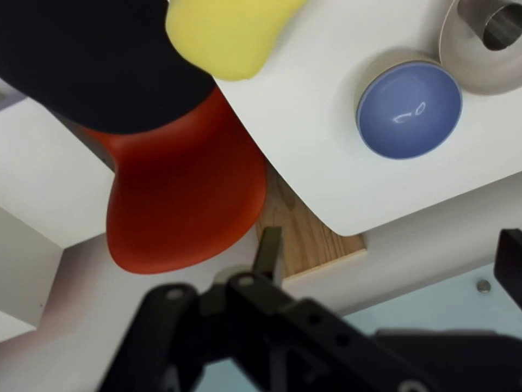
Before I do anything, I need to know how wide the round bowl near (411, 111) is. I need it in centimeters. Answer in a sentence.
Width-wise, the round bowl near (411, 111) comes in at 15.0 centimeters.
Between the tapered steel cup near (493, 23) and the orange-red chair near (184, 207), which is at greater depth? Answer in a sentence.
For the tapered steel cup near (493, 23) versus the orange-red chair near (184, 207), the deeper object is the orange-red chair.
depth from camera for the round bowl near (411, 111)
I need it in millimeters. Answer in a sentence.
The round bowl near (411, 111) sits 625 millimeters from the camera.
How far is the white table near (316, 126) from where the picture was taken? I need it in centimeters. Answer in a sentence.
The white table near (316, 126) is at a depth of 66.8 centimeters.
